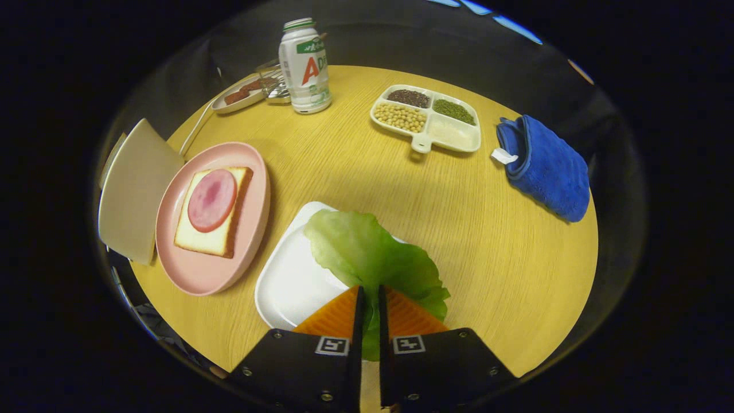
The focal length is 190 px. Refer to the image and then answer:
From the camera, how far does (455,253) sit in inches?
8.64

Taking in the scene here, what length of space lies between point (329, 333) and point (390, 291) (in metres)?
0.062

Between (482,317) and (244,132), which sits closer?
(482,317)

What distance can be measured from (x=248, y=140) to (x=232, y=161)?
0.244 ft

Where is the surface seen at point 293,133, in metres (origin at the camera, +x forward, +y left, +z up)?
(0.286, 0.140, 0.163)

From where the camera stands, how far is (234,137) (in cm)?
28.8

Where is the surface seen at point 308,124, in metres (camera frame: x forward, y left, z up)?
(0.295, 0.116, 0.188)

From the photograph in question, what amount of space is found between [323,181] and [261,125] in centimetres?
23.2

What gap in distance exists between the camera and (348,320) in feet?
0.297

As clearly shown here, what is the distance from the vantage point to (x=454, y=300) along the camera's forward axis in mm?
196

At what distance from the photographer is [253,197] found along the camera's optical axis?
8.93 inches

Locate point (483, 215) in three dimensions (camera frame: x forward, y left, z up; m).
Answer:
(0.240, -0.162, -0.003)

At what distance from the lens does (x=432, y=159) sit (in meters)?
0.271

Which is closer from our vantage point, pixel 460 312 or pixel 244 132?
pixel 460 312

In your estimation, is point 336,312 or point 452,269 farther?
point 452,269

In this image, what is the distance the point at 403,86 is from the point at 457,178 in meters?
0.258

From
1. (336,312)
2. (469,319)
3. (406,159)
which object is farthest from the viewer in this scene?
(406,159)

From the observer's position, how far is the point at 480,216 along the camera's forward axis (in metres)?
0.239

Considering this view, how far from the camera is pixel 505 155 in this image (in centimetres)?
26.1

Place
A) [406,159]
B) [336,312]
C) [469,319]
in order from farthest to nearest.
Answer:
[406,159] → [469,319] → [336,312]

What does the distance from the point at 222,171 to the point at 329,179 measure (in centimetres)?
18.3

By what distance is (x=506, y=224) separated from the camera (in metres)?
0.236

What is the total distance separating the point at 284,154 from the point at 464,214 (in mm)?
294
